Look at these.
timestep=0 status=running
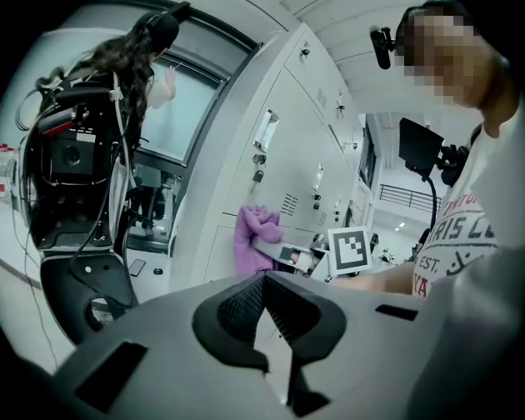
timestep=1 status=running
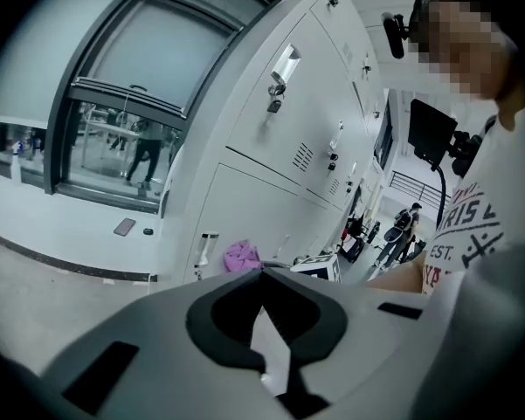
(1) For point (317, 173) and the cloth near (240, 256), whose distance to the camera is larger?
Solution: point (317, 173)
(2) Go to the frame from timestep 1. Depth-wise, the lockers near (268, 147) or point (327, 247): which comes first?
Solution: lockers near (268, 147)
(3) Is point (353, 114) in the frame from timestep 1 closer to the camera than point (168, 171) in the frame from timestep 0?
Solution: Yes
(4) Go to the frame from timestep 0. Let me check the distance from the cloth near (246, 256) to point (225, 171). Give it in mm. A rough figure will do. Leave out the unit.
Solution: 169
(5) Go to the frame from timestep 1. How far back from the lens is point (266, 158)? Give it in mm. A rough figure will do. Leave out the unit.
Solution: 271
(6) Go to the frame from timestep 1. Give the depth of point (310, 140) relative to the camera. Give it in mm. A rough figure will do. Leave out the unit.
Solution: 323
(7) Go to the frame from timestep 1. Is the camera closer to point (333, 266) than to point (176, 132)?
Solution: Yes
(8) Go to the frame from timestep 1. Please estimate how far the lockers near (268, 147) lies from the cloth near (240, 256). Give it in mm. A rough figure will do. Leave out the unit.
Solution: 230
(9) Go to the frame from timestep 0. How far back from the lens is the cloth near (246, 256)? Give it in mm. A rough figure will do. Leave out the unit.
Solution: 209
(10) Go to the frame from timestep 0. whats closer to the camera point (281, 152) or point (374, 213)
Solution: point (281, 152)
